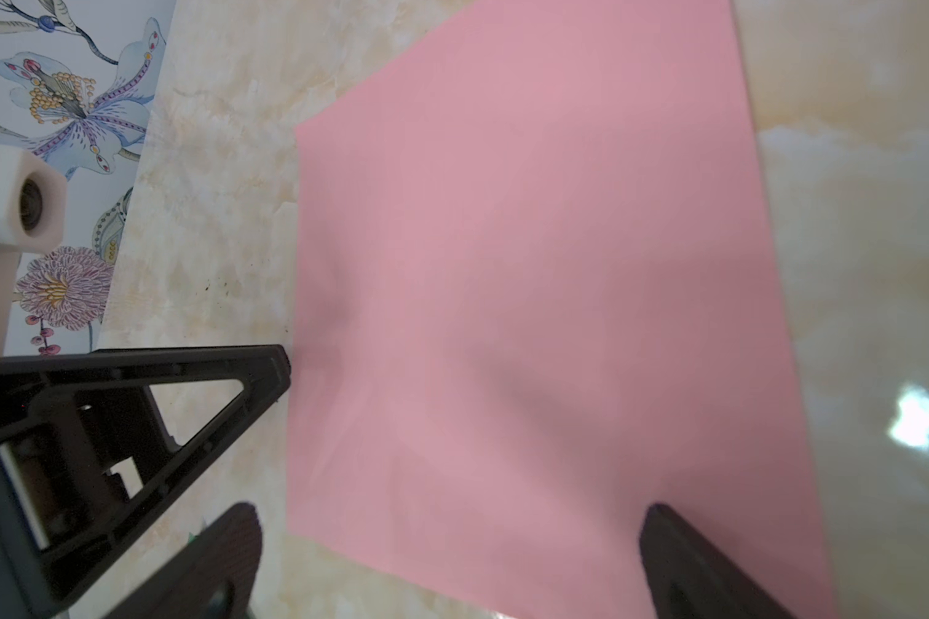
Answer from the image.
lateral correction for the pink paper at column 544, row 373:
Right.
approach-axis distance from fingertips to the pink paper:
3 cm.
